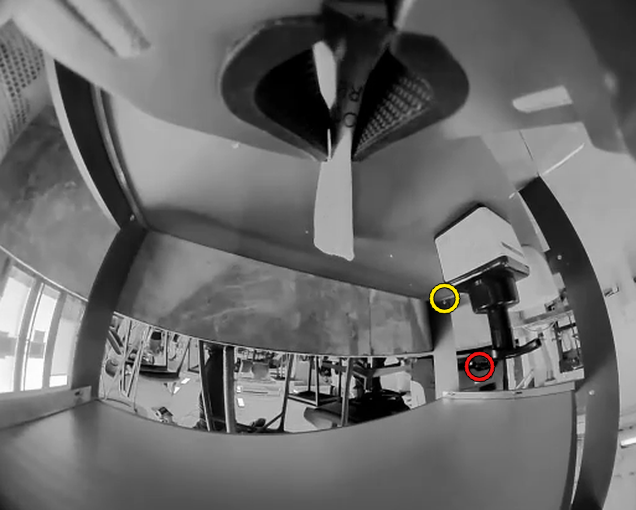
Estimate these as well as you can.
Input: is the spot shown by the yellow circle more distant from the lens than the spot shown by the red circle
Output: no
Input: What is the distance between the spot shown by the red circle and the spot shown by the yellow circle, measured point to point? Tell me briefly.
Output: The distance is about 1.142 m.
